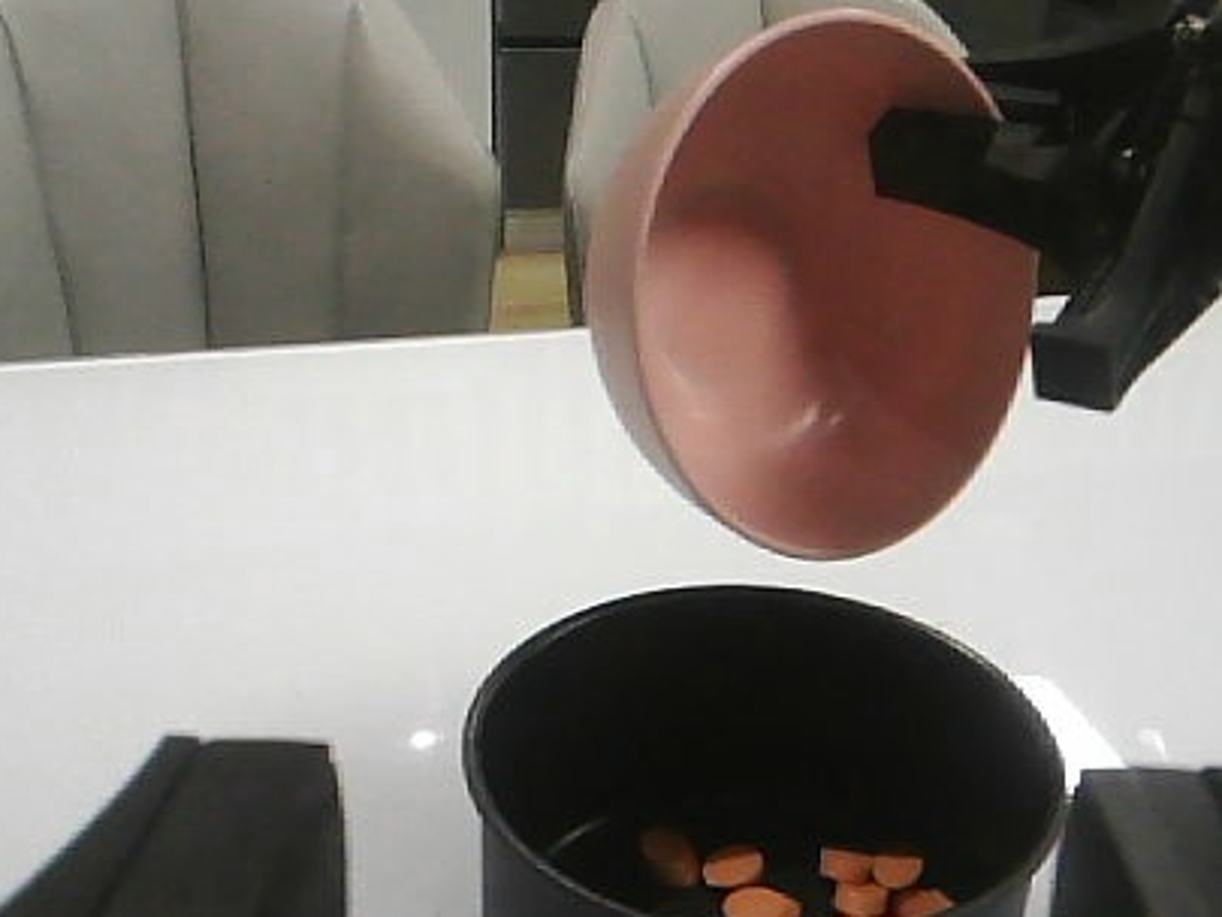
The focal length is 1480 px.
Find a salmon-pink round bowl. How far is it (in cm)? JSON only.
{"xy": [810, 342], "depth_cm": 40.9}
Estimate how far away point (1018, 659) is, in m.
0.633
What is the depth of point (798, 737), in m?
0.496
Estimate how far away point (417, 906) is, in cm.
47.2
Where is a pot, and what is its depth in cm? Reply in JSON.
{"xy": [789, 722], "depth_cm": 49.5}
